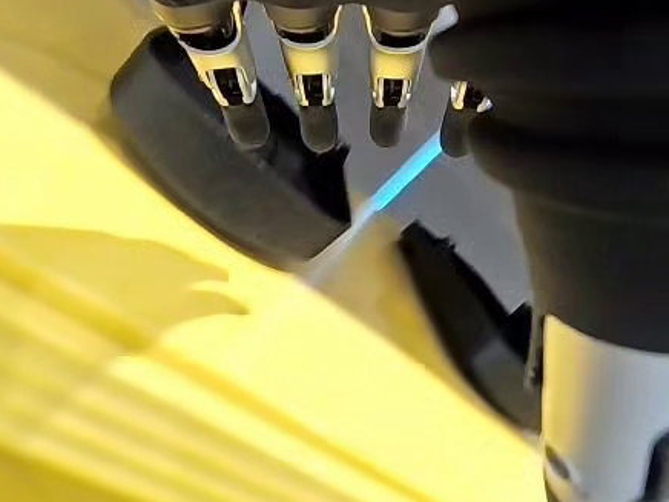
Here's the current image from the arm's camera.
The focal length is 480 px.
please estimate depth for the spot at (x=523, y=36)
[inches] A rough figure will do. Leave out the unit. Answer: 2
please estimate depth for the spot at (x=52, y=338)
[inches] A rough figure will do. Leave out the unit. Answer: 6
please estimate depth for the spot at (x=177, y=25)
[inches] A rough figure will do. Leave out the unit. Answer: 5
please estimate depth for the spot at (x=168, y=195)
[inches] A rough figure will do. Leave out the unit. Answer: 10
please estimate depth for the spot at (x=643, y=309)
[inches] A rough figure will do. Leave out the unit. Answer: 2
please estimate depth for the spot at (x=551, y=439)
[inches] A rough figure will do. Leave out the unit. Answer: 3
